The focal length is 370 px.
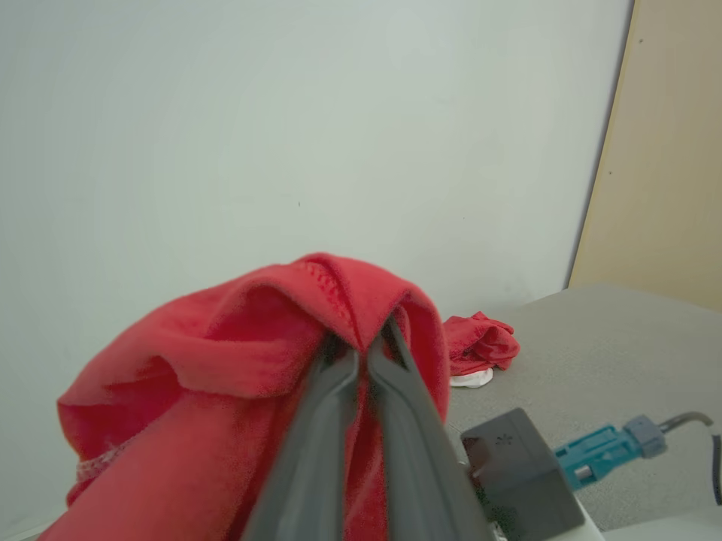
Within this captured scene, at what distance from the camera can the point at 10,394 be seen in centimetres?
50.1

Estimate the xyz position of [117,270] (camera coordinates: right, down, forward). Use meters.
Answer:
(-0.382, -0.001, 0.561)

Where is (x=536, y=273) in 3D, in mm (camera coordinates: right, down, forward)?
(705, 12, 1478)

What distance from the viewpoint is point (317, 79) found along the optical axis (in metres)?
0.702

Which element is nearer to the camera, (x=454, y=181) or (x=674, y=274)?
(x=454, y=181)

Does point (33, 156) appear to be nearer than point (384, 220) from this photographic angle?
Yes

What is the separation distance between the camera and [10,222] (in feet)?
1.527

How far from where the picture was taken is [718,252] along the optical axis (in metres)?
1.117

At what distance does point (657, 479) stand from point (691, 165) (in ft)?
3.861

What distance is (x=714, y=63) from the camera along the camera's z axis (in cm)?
107.6

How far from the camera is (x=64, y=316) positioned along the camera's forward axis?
0.526 meters

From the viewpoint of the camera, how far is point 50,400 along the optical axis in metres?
0.534

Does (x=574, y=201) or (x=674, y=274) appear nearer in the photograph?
(x=674, y=274)

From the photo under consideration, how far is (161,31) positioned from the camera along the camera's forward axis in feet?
1.732

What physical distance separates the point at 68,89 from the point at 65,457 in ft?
1.867

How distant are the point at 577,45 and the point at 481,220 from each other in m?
0.706

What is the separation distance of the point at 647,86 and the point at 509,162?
0.574 m
